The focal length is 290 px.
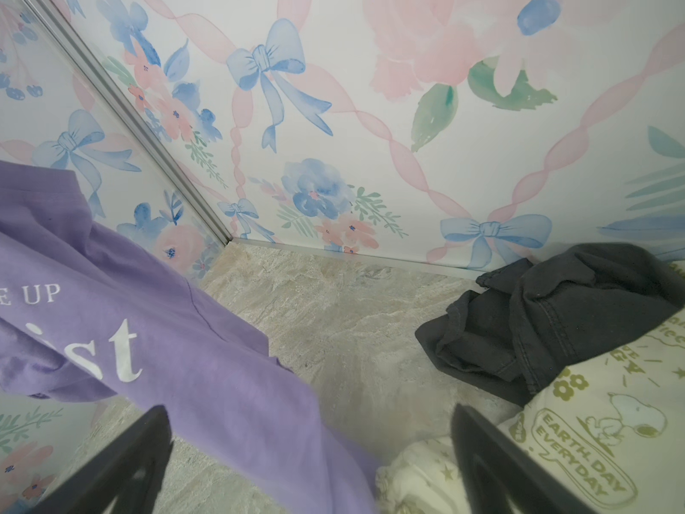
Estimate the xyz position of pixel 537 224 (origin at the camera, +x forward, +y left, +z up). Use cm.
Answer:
(43.0, -26.6, 4.2)

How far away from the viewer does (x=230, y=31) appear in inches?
15.35

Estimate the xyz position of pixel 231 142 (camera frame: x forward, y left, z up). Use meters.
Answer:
(0.553, 0.223, 0.213)

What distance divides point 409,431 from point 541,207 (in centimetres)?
32.9

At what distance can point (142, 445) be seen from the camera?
0.226 ft

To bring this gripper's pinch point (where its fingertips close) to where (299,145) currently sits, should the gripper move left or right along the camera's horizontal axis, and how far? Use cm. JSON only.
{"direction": "left", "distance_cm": 6.7}

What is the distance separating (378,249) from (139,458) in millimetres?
561

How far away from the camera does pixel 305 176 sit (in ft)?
1.778

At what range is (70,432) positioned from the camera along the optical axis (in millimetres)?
561

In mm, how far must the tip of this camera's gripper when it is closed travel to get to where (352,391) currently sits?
386

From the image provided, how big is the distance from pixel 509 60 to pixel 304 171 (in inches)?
13.01

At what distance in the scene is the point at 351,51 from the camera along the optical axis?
0.356m

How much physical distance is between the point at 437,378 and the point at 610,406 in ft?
0.594

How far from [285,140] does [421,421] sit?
45.9cm

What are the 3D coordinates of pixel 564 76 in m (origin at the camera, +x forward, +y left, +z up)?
(0.305, -0.213, 0.164)

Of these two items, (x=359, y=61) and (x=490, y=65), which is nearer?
(x=490, y=65)

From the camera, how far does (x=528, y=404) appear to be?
0.326 meters

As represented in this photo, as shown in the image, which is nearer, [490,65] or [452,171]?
[490,65]

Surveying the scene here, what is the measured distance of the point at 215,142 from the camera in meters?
0.569

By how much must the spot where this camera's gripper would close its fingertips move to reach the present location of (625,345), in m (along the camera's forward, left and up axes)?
(0.211, -0.278, -0.028)

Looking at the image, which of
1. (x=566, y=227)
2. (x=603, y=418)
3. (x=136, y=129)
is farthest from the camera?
(x=136, y=129)

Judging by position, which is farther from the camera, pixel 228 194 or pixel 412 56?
pixel 228 194

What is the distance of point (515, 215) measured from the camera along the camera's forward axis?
1.421ft

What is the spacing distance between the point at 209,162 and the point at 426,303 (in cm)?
53.8

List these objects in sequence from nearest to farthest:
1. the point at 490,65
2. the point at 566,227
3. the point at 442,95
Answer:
the point at 490,65
the point at 442,95
the point at 566,227

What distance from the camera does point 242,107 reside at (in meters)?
0.479

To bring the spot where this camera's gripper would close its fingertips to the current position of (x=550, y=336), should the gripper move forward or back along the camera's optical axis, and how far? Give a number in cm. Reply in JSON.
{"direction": "forward", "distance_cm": 24.1}
